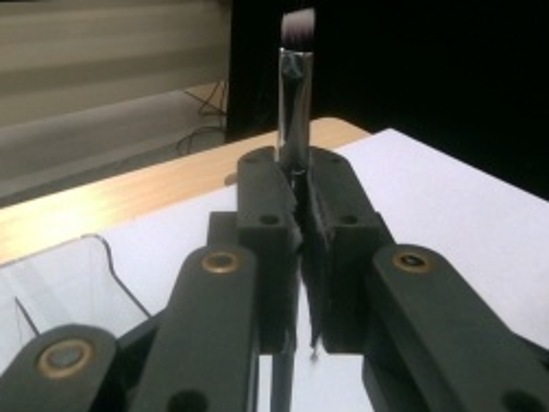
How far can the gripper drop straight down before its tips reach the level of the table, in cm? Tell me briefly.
The tips are 24.5 cm up.
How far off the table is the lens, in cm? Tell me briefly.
The camera is at 30.9 cm.
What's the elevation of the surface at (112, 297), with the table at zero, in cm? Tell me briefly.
It's 11.4 cm up.
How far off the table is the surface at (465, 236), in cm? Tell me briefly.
Its height is 4.5 cm.
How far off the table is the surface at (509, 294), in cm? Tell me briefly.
It's 4.9 cm up.
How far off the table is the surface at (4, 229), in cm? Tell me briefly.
Its height is 0.0 cm.
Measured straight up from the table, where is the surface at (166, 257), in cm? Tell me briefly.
Its height is 3.2 cm.
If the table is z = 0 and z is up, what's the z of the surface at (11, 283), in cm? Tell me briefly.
It's 12.7 cm up.
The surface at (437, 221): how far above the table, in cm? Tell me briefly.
It's 4.2 cm up.
